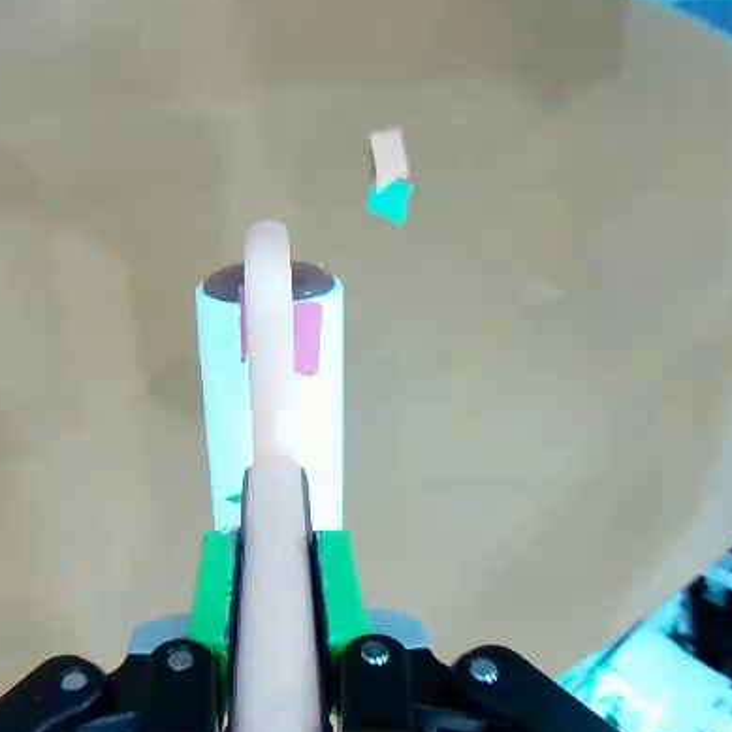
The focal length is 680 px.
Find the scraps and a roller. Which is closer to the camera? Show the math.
Scraps: at (390, 183), depth ≈ 32.9 cm
Roller: at (273, 382), depth ≈ 15.7 cm
Depths: 15.7 < 32.9
Closer to the camera: roller
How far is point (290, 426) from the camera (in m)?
0.16
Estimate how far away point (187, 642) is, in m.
0.11
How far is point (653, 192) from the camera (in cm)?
44.3
